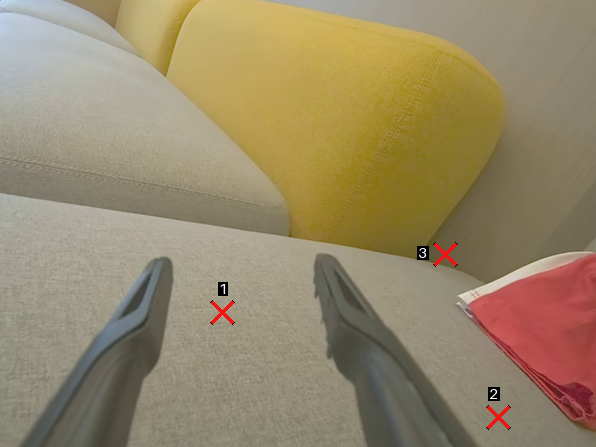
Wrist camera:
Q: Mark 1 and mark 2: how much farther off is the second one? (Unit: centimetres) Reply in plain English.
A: It's 4.6 cm deeper.
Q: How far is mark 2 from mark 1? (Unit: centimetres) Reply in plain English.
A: Just about 20.9 cm.
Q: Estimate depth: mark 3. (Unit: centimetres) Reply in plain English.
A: The camera is 81.5 cm from mark 3.
